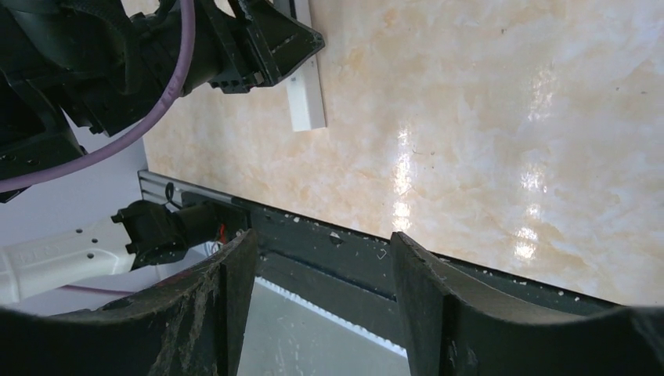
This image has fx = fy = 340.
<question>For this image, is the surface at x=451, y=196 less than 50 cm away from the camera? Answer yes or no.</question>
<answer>yes</answer>
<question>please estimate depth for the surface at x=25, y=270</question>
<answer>0.362 m</answer>
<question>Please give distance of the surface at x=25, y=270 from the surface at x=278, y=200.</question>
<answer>0.284 m</answer>
